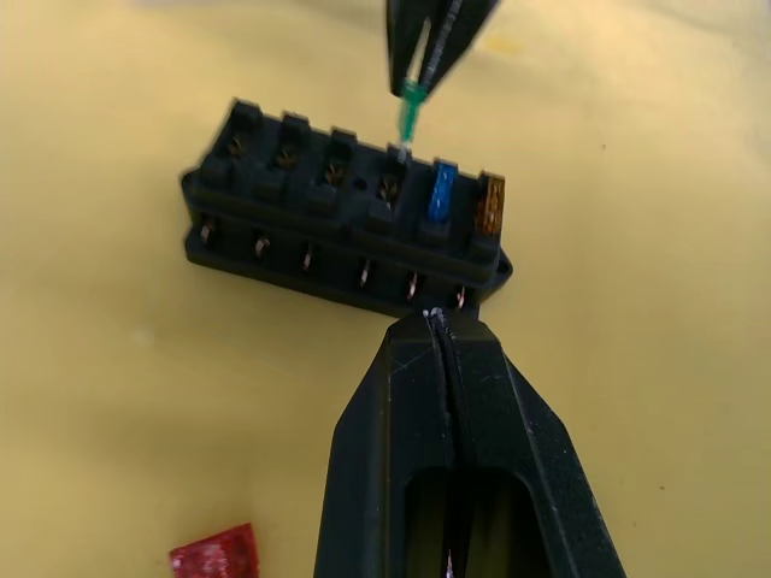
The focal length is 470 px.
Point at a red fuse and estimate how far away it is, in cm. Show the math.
Location: (215, 558)
Edge pixels: (174, 550), (255, 550)
Apparent size = 255 − 174 = 81 px
Physical size ≈ 1.8 cm
Distance = focal length × physical size ÷ apparent size = 470 × 1.8 ÷ 81 = 10.4 cm
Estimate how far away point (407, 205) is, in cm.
14.1
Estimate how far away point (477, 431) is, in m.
0.061
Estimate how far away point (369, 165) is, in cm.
14.6
